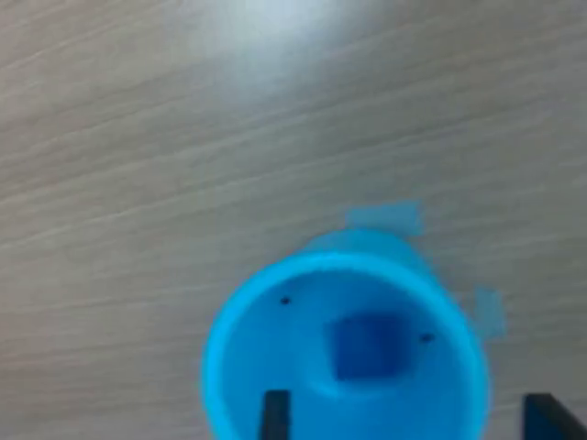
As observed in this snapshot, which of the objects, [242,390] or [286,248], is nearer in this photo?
[242,390]

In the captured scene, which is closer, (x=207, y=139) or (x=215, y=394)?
(x=215, y=394)

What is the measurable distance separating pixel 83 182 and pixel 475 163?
0.187 metres

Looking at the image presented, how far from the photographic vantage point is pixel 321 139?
254 millimetres

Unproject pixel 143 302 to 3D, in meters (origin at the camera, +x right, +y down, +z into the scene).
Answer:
(-0.077, 0.041, 0.290)

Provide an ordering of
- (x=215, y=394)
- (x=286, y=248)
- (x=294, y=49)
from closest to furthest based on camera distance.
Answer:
(x=215, y=394) < (x=294, y=49) < (x=286, y=248)

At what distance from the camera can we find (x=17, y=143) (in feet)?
0.930

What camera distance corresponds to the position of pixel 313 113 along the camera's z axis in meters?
0.252

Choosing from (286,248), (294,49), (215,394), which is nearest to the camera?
(215,394)

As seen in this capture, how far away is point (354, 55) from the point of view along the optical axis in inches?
9.56

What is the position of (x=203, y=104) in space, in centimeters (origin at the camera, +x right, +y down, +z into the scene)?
(-4.1, -5.4, 26.1)

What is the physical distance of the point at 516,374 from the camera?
0.851 feet

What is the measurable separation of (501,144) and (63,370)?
0.251 metres

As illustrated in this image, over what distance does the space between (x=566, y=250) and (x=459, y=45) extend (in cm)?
9.9

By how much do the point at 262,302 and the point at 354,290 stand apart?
0.044 metres

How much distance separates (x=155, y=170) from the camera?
272mm

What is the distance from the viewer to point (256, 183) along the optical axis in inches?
10.40

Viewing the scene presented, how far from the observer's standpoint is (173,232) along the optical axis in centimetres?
27.8

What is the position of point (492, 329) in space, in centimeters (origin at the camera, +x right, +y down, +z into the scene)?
(9.1, 4.9, 25.7)

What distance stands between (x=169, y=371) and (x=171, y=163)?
0.110 m

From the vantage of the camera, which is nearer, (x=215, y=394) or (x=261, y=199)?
(x=215, y=394)

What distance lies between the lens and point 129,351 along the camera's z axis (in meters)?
0.297

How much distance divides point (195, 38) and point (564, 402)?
23.5 cm
